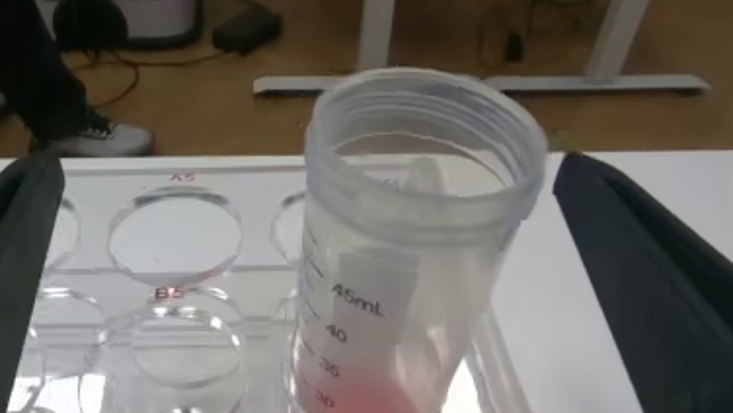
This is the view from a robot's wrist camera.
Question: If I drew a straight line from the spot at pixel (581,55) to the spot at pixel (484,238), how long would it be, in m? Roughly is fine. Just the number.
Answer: 2.0

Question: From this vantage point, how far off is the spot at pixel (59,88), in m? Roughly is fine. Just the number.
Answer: 1.2

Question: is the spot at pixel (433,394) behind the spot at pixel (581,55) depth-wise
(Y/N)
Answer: N

